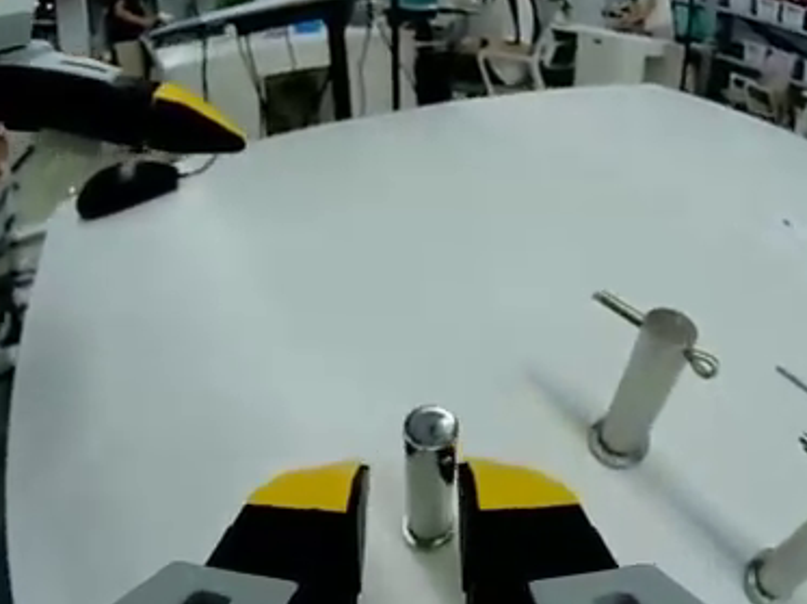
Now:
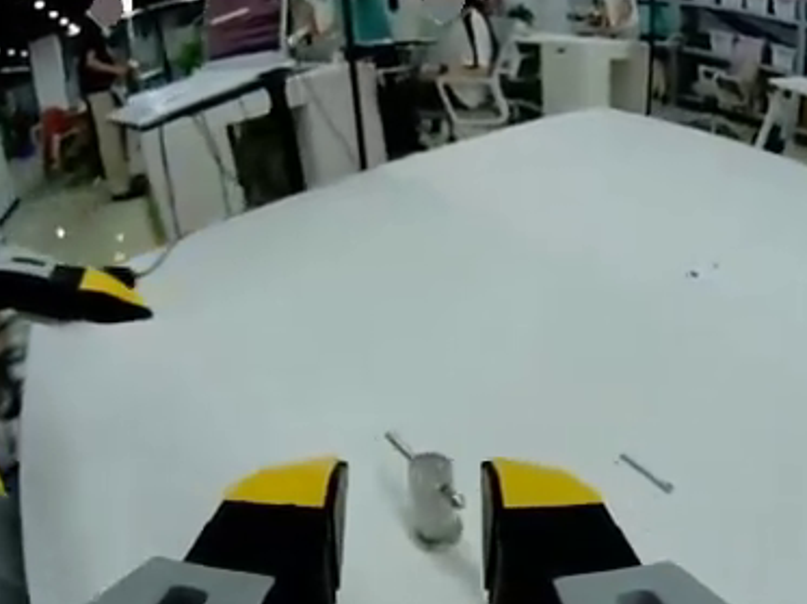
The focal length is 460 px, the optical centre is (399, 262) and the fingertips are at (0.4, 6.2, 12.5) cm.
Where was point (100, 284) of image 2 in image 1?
[177, 96]
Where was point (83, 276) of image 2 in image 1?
[156, 87]
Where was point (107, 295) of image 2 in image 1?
[184, 107]
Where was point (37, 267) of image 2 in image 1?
[97, 72]
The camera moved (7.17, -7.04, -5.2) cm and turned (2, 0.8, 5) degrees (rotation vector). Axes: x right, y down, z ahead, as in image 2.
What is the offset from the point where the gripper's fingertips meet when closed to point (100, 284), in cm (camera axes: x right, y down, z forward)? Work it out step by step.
Same point in image 1: (177, 96)
Lens distortion: too large to triangulate
Depth by eye ≈ 22.4 cm
Right of the camera ≈ -17.2 cm
Down from the camera ≈ 1.3 cm
Offset = (right, down, depth) − fingertips = (-17.2, 1.3, 22.4) − (0.4, 6.2, 12.5) = (-17.6, -4.9, 9.9) cm
Between the fingers? no
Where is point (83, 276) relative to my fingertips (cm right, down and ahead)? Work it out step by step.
Same point in image 1: (156, 87)
Lens distortion: too large to triangulate
Depth by eye ≈ 22.2 cm
Right of the camera ≈ -18.5 cm
Down from the camera ≈ 0.8 cm
Offset = (right, down, depth) − fingertips = (-18.5, 0.8, 22.2) − (0.4, 6.2, 12.5) = (-18.9, -5.4, 9.7) cm
Between the fingers? no
